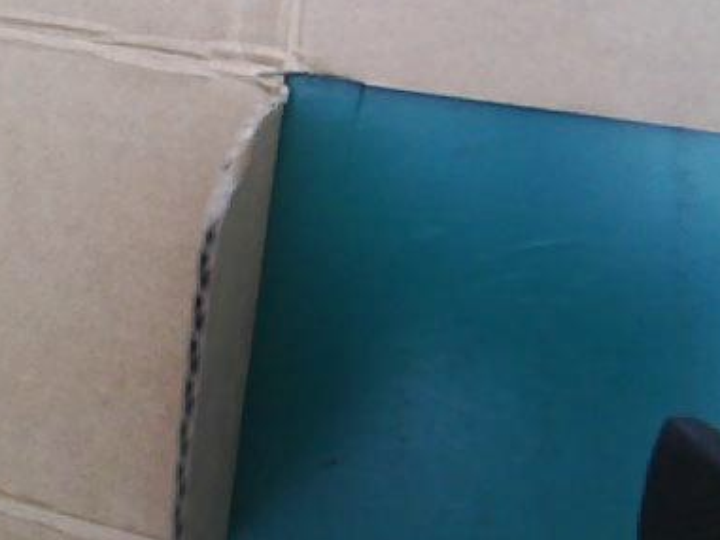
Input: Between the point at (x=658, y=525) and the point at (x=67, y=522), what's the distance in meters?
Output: 0.13m
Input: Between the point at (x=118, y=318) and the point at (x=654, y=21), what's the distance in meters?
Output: 0.12m
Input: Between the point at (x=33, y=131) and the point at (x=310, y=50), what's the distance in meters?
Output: 0.06m
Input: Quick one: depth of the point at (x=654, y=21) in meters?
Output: 0.16m
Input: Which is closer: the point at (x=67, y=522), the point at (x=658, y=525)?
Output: The point at (x=658, y=525)
